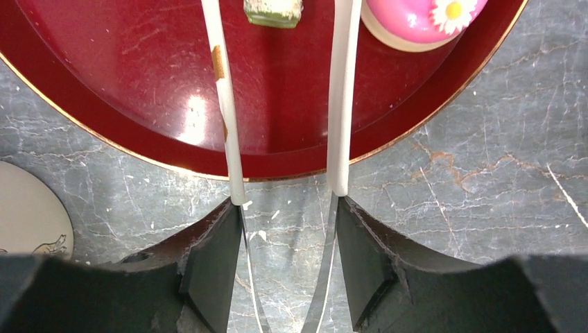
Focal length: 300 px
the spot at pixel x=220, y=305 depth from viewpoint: 0.102 m
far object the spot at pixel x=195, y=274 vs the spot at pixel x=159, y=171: the spot at pixel x=159, y=171
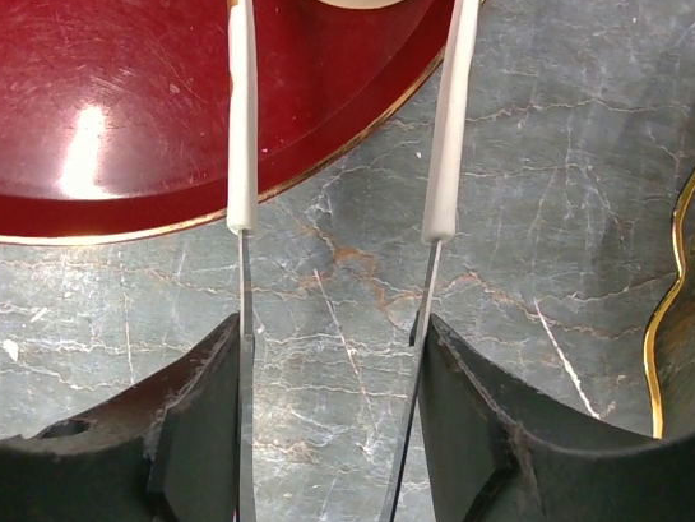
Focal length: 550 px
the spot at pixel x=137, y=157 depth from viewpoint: 0.187 m
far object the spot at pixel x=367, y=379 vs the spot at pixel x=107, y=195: the spot at pixel x=367, y=379
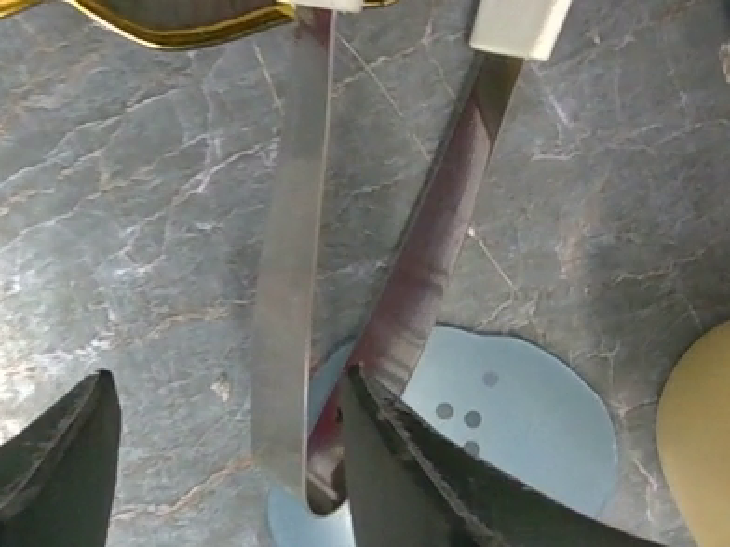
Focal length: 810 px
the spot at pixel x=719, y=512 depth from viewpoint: 0.175 m
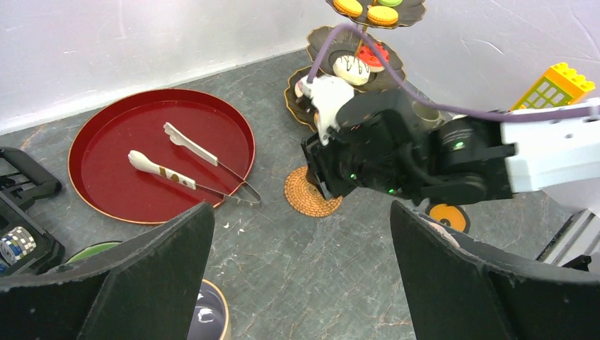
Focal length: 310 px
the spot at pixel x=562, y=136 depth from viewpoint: 0.240 m
